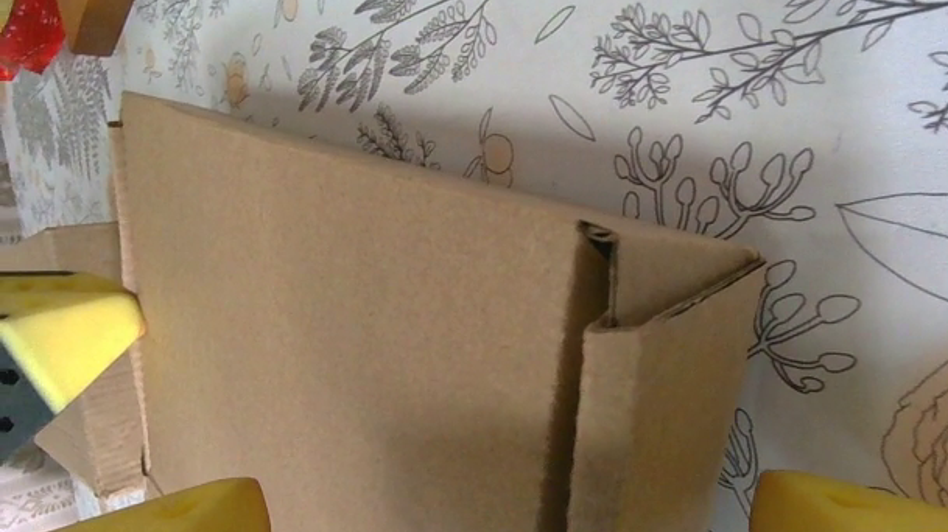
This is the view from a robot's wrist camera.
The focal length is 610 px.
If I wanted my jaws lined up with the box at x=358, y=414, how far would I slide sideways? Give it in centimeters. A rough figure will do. left 3 cm
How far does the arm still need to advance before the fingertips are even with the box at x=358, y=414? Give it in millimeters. 21 mm
